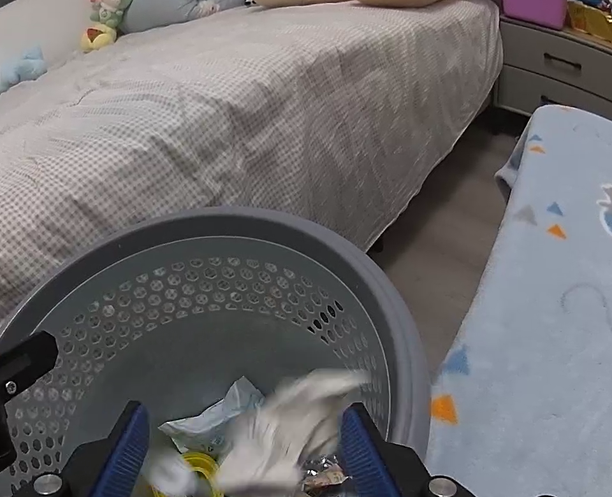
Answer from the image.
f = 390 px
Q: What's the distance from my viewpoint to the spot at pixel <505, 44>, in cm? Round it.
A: 103 cm.
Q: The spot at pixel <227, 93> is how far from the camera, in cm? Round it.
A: 40 cm.
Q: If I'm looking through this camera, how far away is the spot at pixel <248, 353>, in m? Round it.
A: 0.33 m.
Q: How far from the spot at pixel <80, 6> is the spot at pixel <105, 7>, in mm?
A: 267 mm.
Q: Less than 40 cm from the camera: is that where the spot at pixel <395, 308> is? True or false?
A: True.
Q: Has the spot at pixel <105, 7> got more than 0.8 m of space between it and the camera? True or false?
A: True.
